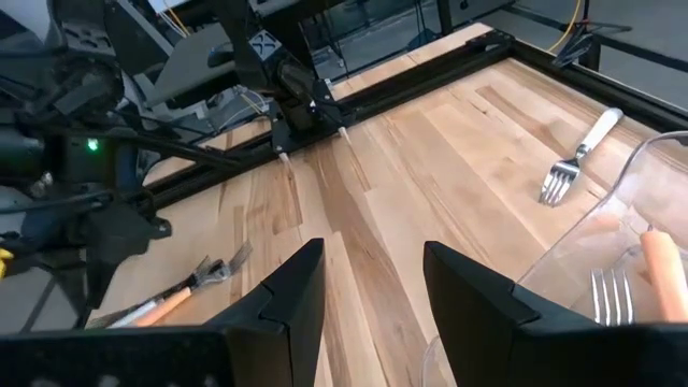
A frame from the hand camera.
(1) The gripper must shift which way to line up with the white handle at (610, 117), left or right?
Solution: Right.
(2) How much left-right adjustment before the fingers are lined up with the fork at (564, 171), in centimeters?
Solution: Right: 21 centimeters.
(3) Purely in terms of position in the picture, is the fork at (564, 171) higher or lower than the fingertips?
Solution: Higher.
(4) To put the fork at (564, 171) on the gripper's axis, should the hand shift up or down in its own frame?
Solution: Down.
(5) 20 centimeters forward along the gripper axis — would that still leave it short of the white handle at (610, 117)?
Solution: Yes.
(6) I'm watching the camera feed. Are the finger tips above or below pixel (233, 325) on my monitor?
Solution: Above.
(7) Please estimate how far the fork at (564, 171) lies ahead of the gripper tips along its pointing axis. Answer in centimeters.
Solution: Roughly 25 centimeters.
